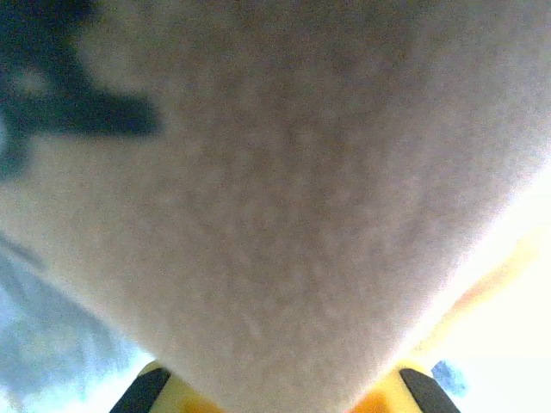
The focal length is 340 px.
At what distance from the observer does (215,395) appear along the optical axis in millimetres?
58

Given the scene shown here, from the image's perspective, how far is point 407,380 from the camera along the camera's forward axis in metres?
0.058

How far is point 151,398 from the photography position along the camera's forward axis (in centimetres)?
5.4

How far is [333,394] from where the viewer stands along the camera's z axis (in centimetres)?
5.8

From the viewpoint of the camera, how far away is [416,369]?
6.2 cm

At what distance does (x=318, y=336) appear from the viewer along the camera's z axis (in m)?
0.063

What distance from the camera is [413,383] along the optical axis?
5.7 cm

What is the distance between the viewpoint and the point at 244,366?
64 millimetres

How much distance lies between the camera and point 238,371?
0.211 ft
